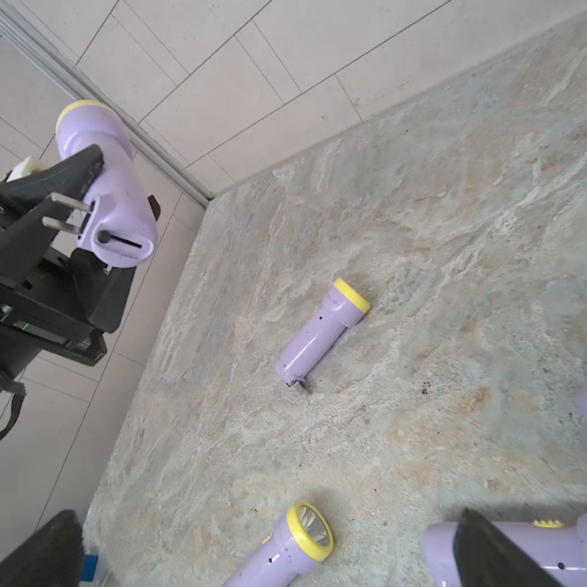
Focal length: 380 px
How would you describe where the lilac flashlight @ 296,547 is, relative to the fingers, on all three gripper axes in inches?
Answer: 1.0 right / 8.5 down / 5.4 forward
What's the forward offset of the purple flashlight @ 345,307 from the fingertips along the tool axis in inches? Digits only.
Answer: 11.7
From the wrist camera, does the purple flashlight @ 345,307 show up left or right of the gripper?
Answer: right
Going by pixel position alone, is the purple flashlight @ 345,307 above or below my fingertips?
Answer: above
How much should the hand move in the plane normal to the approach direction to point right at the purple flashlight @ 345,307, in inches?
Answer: 3.3 right / 3.5 down
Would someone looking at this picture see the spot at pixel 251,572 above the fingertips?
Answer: no
